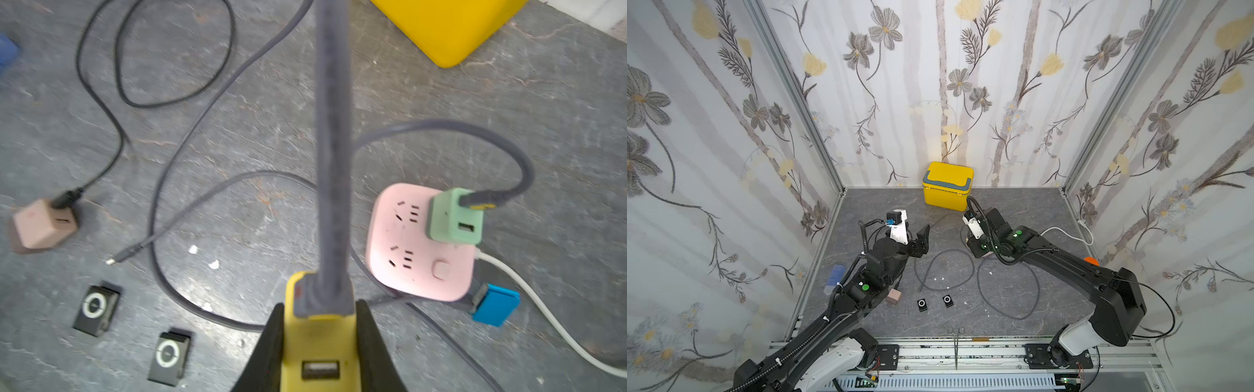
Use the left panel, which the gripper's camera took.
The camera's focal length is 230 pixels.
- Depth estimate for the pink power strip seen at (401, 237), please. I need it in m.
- 0.220 m
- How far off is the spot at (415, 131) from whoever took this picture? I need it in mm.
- 269 mm
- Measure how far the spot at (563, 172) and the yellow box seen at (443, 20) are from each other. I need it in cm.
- 20.8 cm
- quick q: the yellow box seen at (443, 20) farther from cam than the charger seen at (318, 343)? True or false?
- true
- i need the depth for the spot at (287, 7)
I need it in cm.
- 31.2 cm
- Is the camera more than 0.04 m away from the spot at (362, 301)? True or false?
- true
